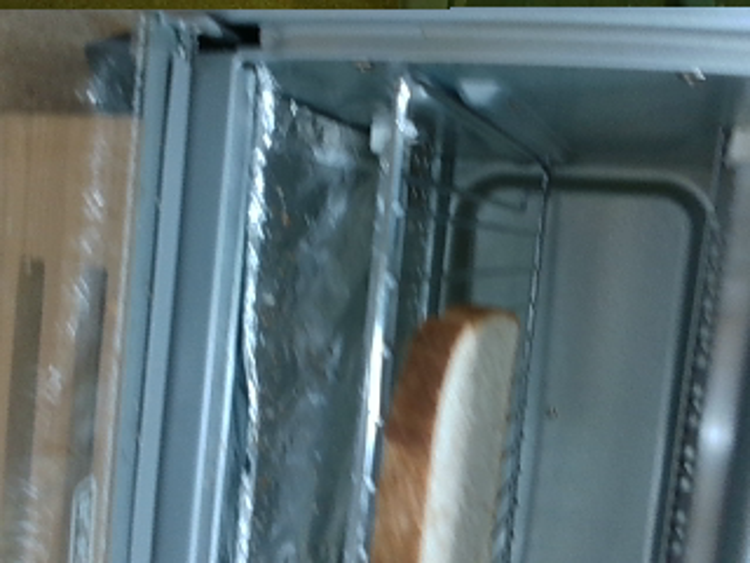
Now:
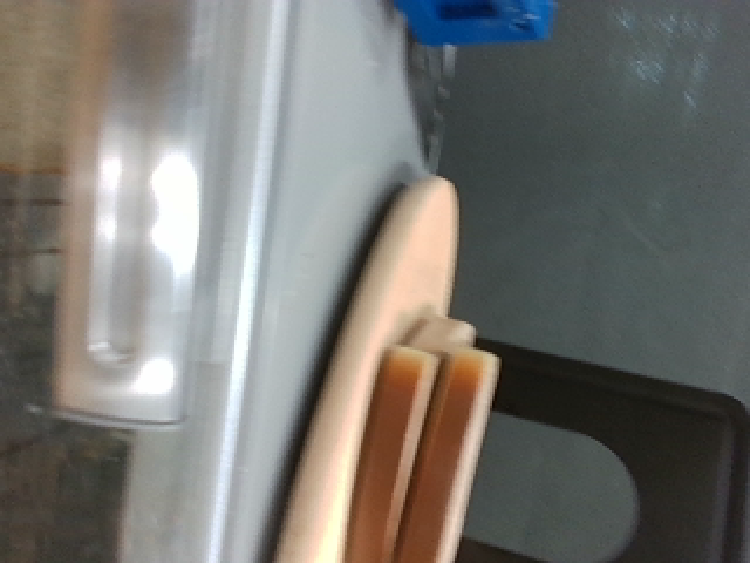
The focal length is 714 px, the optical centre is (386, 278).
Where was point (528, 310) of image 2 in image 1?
out of view
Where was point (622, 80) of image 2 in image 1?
out of view
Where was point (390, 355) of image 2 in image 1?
out of view
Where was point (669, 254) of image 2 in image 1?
out of view
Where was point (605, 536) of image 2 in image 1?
out of view
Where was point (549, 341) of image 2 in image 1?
out of view
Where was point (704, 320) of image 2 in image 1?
out of view
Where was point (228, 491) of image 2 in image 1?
out of view
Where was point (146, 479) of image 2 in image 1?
out of view
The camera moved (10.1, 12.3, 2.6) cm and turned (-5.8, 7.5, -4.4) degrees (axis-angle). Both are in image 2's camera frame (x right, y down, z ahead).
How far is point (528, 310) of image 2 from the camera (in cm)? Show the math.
Match in image 1: out of view, so can't triangulate
Estimated depth: about 48.0 cm
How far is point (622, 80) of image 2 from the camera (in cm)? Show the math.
Match in image 1: out of view, so can't triangulate
Estimated depth: about 45.6 cm
